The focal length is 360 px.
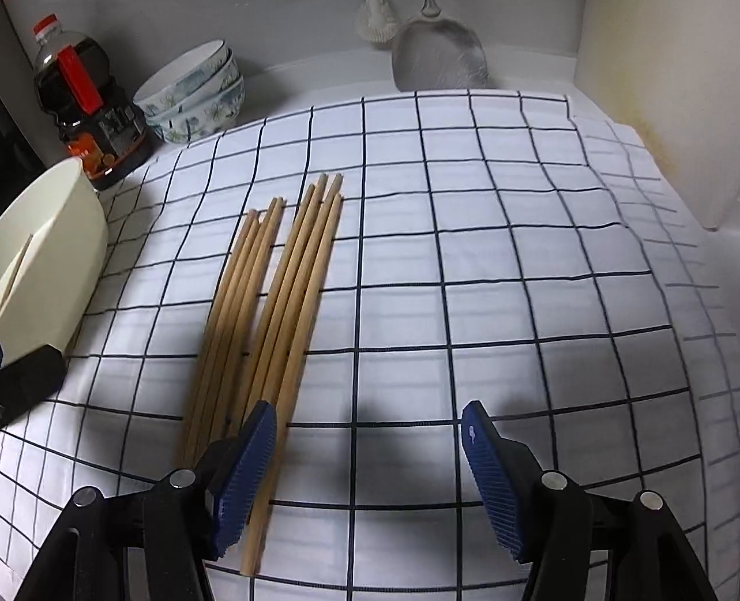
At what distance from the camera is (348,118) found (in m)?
0.285

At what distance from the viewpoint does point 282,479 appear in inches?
5.83

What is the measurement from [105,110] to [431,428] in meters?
0.455

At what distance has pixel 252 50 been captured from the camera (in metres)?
0.335

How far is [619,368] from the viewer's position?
152mm

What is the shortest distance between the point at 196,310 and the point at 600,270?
256 mm

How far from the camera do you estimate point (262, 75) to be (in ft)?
1.180

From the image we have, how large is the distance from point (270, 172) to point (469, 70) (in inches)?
8.29

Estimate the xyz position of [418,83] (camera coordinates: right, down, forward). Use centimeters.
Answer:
(4.5, -20.7, 29.0)

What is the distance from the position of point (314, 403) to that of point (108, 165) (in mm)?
396

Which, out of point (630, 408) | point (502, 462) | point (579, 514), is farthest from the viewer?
point (630, 408)

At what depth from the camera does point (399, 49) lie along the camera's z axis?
273 mm

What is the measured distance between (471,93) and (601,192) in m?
0.142

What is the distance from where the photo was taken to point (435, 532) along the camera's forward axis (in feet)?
0.416

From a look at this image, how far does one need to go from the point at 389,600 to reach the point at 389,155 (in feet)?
0.948

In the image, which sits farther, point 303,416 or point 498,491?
point 303,416

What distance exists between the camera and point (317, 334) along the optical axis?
0.189 metres

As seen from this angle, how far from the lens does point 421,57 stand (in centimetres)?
27.3

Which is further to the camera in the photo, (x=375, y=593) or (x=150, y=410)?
(x=150, y=410)

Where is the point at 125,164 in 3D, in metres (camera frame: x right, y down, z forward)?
(-0.299, -0.175, 0.339)

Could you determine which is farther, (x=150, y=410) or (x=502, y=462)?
(x=150, y=410)

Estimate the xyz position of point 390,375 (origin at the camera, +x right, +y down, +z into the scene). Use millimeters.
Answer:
(10, 37, 171)

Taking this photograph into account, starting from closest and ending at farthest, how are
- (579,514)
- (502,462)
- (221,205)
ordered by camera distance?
(579,514) → (502,462) → (221,205)
